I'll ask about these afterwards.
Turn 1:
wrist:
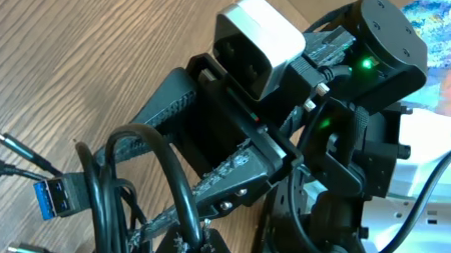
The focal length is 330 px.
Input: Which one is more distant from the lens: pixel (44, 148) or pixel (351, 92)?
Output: pixel (44, 148)
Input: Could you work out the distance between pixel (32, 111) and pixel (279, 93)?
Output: 11.8 inches
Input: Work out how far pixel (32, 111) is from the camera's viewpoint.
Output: 13.8 inches
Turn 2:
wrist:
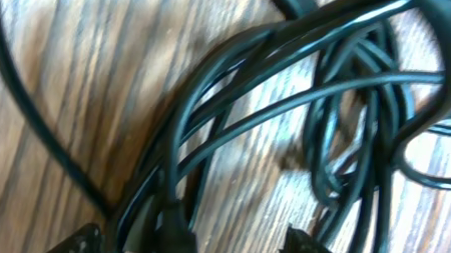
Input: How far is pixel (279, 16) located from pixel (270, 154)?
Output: 2.2 inches
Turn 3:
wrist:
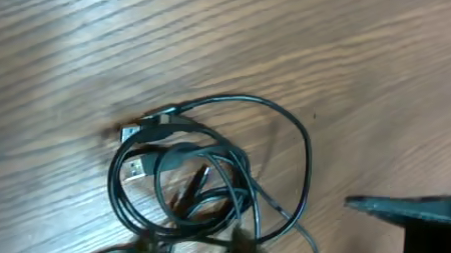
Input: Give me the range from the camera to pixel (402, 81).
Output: 14.7 inches
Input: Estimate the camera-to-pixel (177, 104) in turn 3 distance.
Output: 9.8 inches
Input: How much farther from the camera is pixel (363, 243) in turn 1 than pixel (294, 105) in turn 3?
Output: 2.4 inches
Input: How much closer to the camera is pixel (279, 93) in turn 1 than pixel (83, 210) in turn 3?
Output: 2.1 inches
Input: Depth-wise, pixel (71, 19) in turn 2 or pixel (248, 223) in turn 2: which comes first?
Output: pixel (71, 19) in turn 2
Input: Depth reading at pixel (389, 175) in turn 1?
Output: 10.8 inches
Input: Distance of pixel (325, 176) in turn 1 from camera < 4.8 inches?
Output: no
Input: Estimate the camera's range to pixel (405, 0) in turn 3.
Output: 13.3 inches
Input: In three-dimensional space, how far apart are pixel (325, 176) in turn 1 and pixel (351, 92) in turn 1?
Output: 3.0 inches
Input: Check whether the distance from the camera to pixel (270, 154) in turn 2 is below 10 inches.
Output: yes
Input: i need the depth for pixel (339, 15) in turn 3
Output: 11.9 inches
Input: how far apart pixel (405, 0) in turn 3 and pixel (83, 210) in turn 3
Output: 14.0 inches
